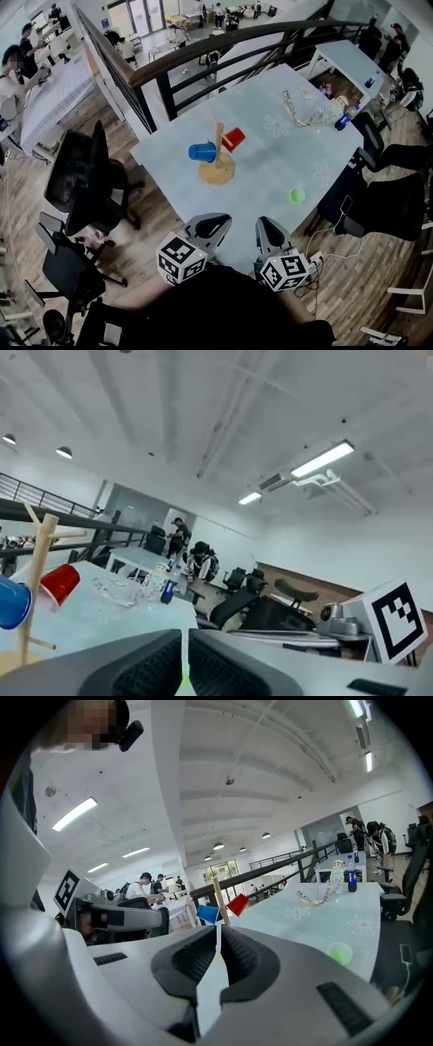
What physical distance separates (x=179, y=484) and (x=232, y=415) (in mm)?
3242

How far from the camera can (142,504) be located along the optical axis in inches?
215.82

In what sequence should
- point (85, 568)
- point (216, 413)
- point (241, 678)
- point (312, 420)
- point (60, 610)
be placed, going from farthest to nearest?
point (216, 413)
point (312, 420)
point (85, 568)
point (60, 610)
point (241, 678)

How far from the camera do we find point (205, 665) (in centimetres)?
8.2

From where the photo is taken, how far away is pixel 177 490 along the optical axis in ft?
19.048

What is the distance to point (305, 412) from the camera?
2502 mm

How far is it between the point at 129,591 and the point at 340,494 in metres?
3.474

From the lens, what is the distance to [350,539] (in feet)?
11.220

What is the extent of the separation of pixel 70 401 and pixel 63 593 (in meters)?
5.698

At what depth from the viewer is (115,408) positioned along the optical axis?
3.606m

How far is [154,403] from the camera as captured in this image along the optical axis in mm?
3402

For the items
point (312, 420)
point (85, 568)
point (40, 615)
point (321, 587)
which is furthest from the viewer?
point (321, 587)

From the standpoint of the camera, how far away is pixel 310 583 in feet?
12.808

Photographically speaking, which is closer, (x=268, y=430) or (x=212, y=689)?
(x=212, y=689)

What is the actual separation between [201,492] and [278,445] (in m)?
3.094

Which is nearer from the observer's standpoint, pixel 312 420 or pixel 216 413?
pixel 312 420

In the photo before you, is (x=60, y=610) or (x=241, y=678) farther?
(x=60, y=610)

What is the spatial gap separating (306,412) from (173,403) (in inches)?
97.04

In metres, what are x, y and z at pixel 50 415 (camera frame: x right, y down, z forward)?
(-4.680, -3.429, 3.576)

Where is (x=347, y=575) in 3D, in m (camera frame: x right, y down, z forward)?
(2.588, 0.943, 3.131)

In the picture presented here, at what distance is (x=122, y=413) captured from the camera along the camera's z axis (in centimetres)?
392.4

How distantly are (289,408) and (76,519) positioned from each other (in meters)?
3.141

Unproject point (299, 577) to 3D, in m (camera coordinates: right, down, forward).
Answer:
(2.105, 1.324, 4.310)
